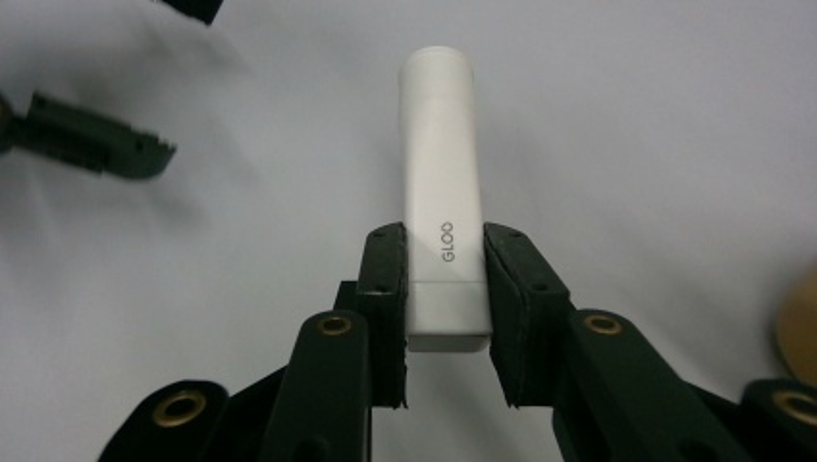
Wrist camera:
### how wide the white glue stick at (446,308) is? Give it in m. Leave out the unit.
0.017

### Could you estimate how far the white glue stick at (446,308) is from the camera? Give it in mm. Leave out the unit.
87

